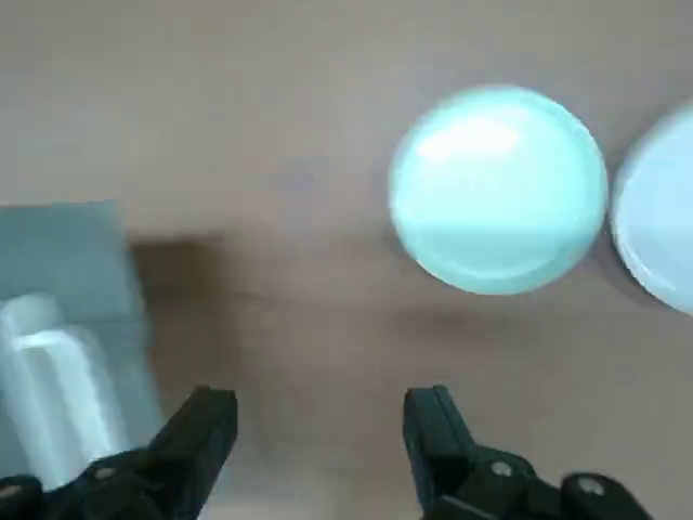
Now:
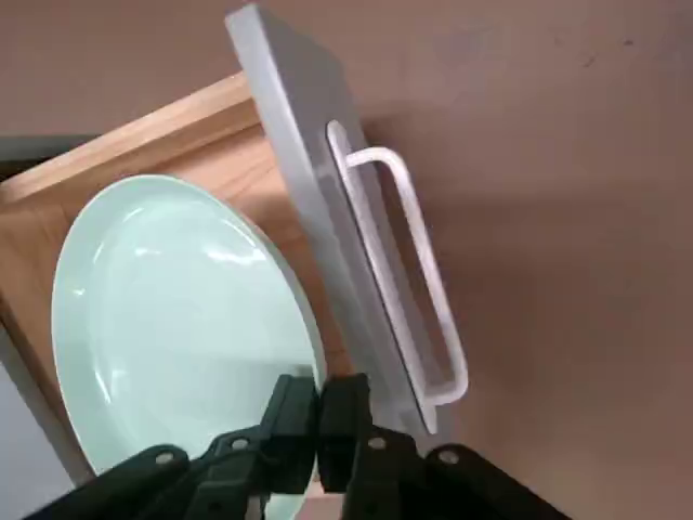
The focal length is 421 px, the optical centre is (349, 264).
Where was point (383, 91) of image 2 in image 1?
[226, 207]
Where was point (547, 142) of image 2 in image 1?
[374, 278]
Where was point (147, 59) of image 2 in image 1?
[9, 140]
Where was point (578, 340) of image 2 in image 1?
[404, 475]
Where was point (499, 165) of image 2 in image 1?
[330, 293]
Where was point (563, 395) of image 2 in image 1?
out of view
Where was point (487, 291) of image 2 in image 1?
[318, 414]
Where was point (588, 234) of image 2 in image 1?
[412, 372]
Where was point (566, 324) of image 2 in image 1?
[392, 458]
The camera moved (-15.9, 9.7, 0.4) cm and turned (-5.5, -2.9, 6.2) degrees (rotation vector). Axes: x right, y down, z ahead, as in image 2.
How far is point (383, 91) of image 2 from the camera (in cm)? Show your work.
Same point in image 1: (226, 207)
Lens distortion: small
Corrected for the turn = (226, 207) rotated by (5.5, 2.9, -6.2) degrees = (239, 179)
Shift in x = 239 - 383 = -144 px
Pixels from centre = 239 - 349 = -110 px
Depth = (focal length * move right - pixels from centre * move ahead) / shift = (421 * (-15.9) - (-110) * 0.4) / (-144) = (-6693.9 - (-44)) / (-144) = -6649.9 / (-144) = 46.2 cm
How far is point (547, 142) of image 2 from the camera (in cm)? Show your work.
Same point in image 1: (374, 278)
Lens distortion: small
Corrected for the turn = (374, 278) rotated by (5.5, 2.9, -6.2) degrees = (395, 234)
Shift in x = 395 - 547 = -152 px
Pixels from centre = 395 - 349 = 46 px
Depth = (focal length * move right - pixels from centre * move ahead) / shift = (421 * (-15.9) - 46 * 0.4) / (-152) = (-6693.9 - 18.4) / (-152) = -6712.3 / (-152) = 44.2 cm
